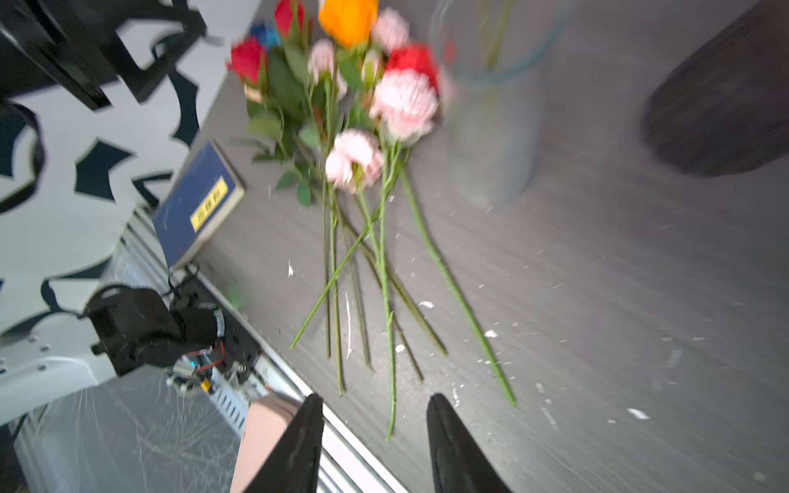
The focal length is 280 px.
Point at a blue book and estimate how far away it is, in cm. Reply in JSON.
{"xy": [206, 192], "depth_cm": 46.9}
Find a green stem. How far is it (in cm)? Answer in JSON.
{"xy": [407, 185], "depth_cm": 35.1}
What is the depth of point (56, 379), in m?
0.271
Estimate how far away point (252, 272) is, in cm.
43.3
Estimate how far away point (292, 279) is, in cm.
40.5
